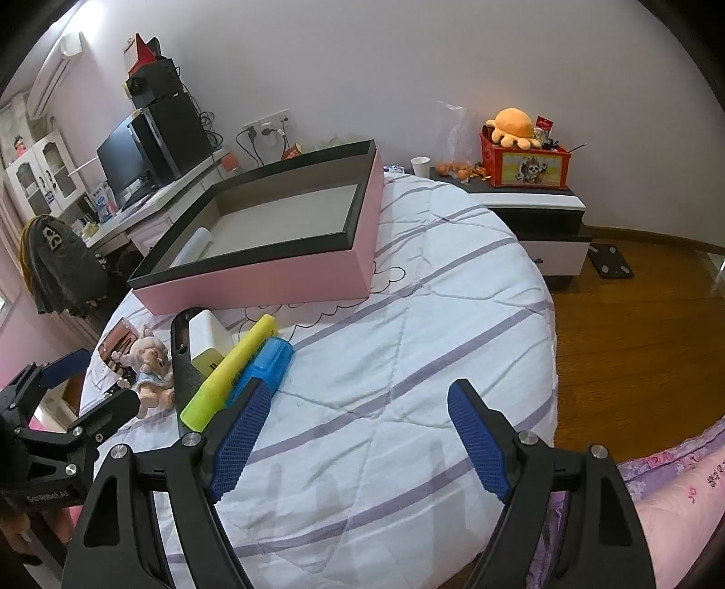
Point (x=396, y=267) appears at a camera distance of 227 millimeters.
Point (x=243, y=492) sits 131 millimeters from the camera.
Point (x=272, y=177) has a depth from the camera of 370 millimeters.
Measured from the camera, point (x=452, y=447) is 127 millimeters away.
